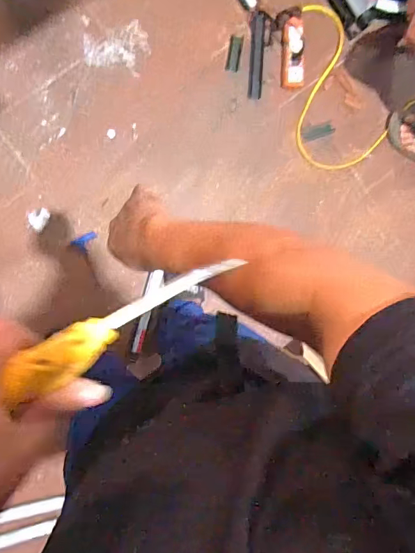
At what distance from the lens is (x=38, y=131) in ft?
3.892

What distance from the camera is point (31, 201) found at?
1.213m

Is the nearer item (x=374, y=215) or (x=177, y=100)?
(x=177, y=100)

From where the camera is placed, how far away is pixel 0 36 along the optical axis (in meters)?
1.112

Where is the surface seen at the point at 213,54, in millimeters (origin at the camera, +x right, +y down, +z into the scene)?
(17, -642, 1260)

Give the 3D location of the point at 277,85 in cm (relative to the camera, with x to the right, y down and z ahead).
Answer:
(20.9, -56.6, 129.5)

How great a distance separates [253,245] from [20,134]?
3.511ft

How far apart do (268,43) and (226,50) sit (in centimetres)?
13.1

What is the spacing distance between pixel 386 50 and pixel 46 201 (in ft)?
3.598

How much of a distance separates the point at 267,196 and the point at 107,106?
52.8 cm

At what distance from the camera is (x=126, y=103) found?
4.026 ft

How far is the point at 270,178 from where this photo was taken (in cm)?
132.3

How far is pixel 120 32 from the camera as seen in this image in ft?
3.969

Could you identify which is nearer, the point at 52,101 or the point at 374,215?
the point at 52,101

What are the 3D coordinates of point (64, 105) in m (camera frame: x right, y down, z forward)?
(-0.392, -0.470, 1.195)

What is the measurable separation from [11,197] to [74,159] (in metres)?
0.207

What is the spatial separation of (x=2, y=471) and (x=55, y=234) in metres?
1.092

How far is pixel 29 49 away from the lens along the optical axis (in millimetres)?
1145

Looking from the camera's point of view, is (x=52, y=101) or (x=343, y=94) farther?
(x=343, y=94)

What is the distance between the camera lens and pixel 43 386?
245 millimetres

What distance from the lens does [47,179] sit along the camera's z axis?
1211 millimetres
